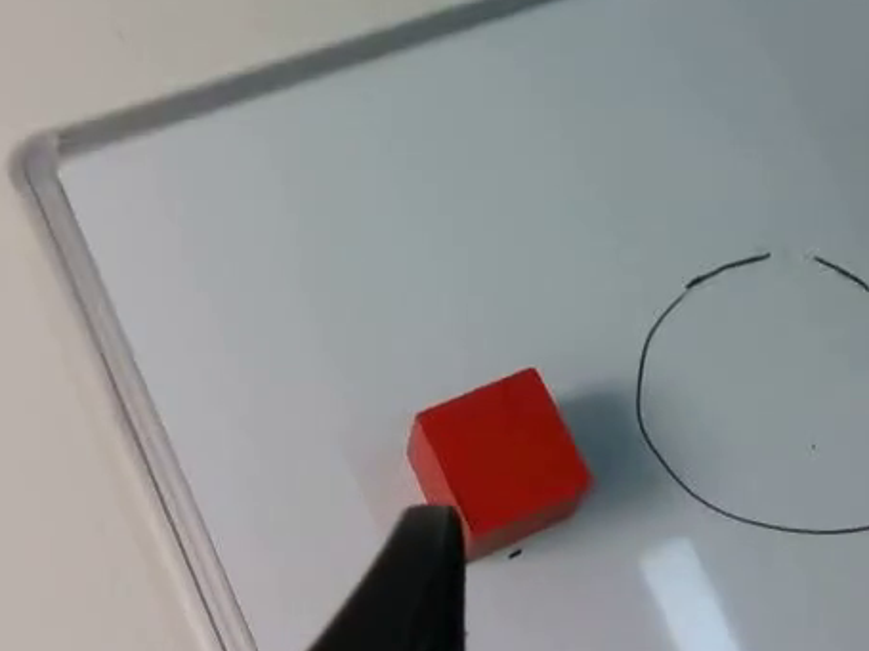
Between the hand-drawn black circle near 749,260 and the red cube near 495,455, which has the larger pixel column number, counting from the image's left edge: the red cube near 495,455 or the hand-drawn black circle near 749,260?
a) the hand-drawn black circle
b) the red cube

a

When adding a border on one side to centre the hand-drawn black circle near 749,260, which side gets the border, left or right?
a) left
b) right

b

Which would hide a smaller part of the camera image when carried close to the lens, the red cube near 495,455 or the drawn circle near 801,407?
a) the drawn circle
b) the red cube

b

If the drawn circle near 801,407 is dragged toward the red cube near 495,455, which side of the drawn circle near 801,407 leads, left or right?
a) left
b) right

a

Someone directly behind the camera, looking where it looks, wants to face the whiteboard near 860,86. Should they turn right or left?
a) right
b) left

a

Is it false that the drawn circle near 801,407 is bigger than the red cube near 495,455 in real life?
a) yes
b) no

b

